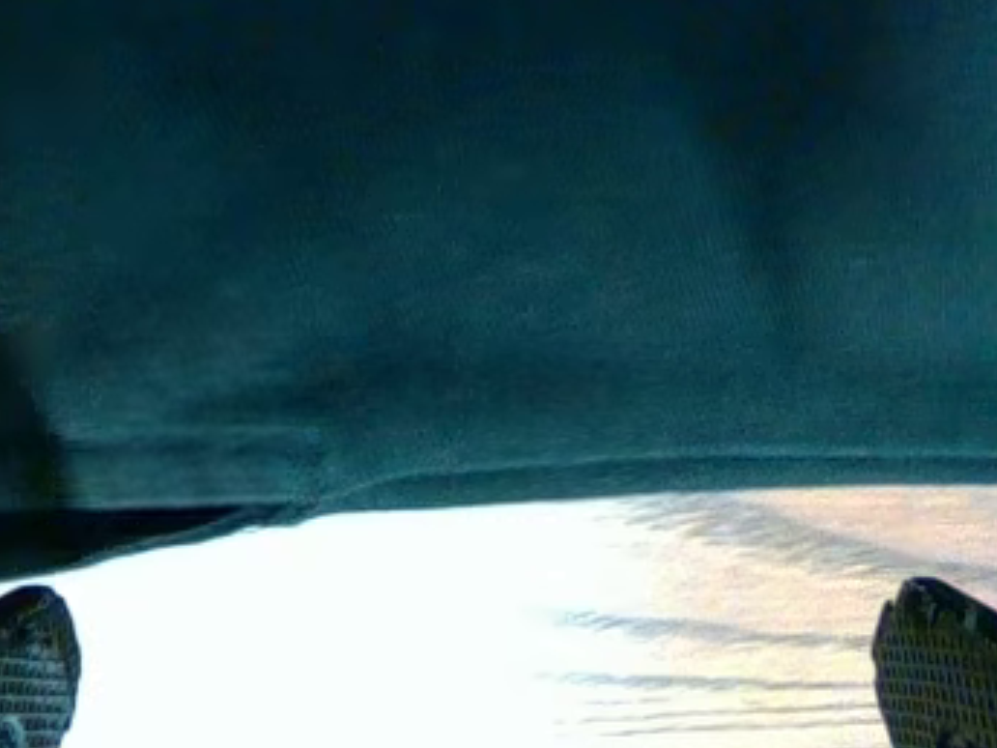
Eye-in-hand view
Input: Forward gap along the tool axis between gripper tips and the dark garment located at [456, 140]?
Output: 30 millimetres in the pointing direction.
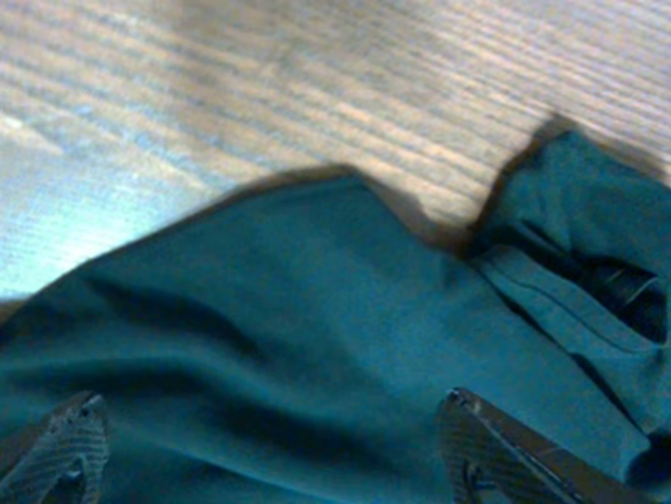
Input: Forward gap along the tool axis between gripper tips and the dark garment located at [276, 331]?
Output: 144 millimetres in the pointing direction.
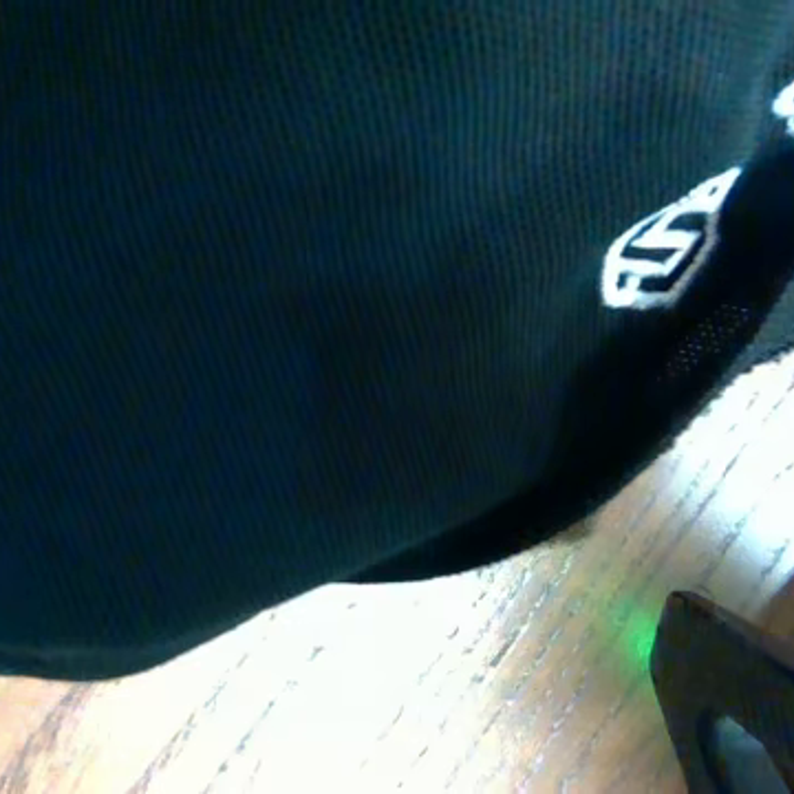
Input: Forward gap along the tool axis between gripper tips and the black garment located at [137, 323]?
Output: 5 millimetres in the pointing direction.
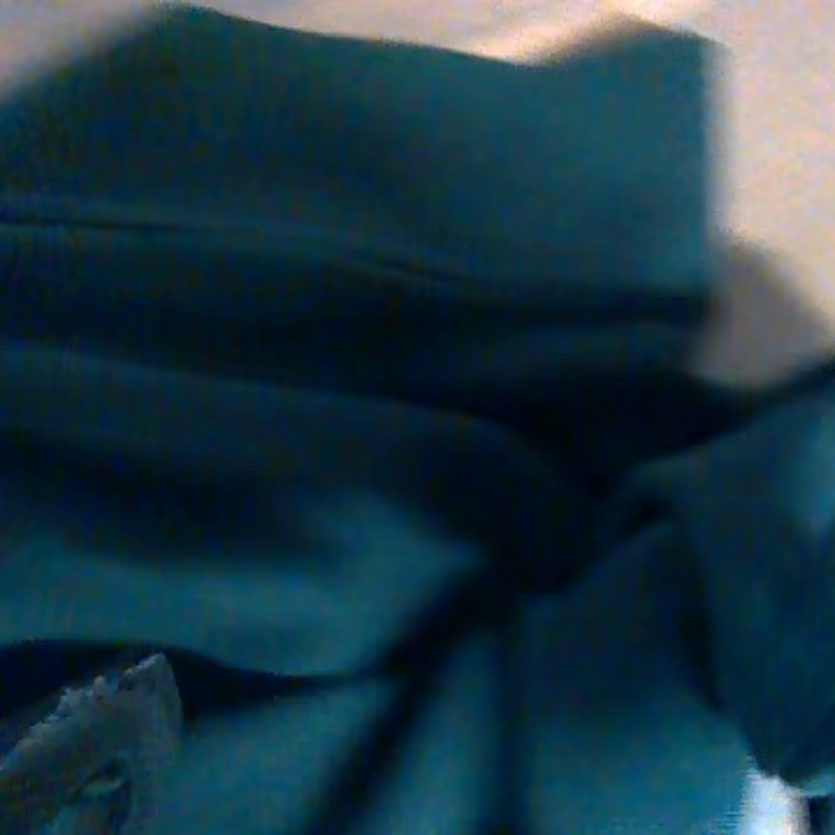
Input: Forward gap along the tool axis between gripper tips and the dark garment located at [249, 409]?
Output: 82 millimetres in the pointing direction.
